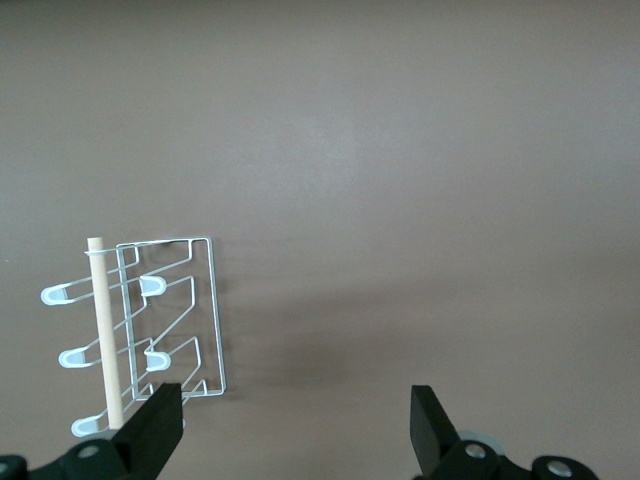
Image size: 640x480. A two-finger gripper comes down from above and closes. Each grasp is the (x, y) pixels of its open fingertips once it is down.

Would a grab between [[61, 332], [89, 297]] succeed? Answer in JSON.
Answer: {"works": false, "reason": "slips"}

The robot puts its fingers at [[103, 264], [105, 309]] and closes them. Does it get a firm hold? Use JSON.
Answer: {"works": false, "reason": "misses"}

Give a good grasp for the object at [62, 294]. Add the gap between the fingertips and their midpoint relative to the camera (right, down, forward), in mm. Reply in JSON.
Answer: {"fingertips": [[72, 271], [74, 307]], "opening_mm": 39, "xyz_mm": [-269, 49, 413]}

